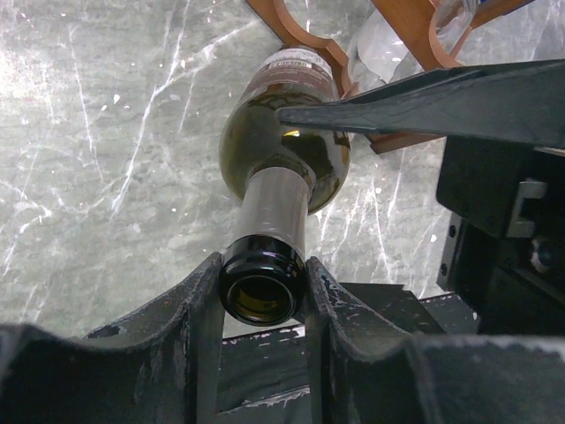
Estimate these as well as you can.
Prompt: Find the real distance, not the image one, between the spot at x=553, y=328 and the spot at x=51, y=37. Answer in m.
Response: 0.358 m

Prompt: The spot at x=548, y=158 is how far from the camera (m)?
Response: 0.126 m

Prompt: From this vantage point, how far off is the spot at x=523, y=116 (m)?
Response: 0.102 m

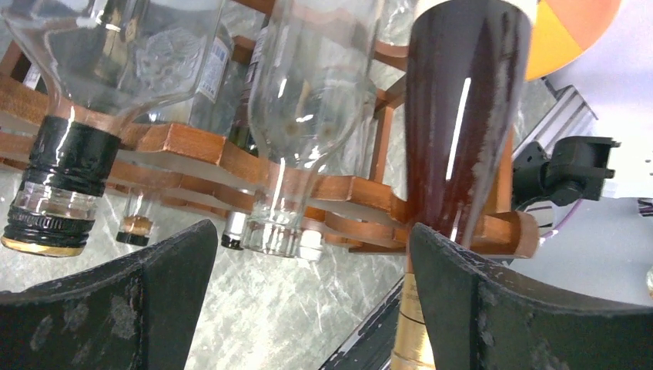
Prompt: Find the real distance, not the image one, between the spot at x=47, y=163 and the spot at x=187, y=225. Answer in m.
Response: 0.272 m

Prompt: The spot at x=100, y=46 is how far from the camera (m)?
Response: 0.127 m

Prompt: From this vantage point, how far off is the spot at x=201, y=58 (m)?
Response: 0.171 m

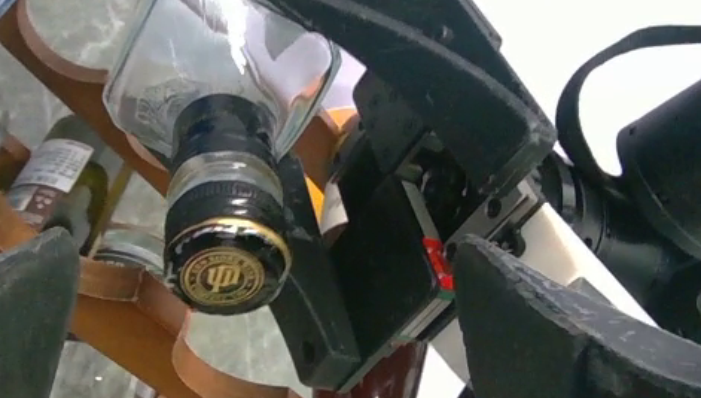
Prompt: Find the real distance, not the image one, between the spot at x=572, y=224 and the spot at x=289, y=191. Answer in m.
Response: 0.102 m

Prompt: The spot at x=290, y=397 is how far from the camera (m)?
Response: 0.289 m

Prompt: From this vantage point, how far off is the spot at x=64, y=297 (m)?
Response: 0.136 m

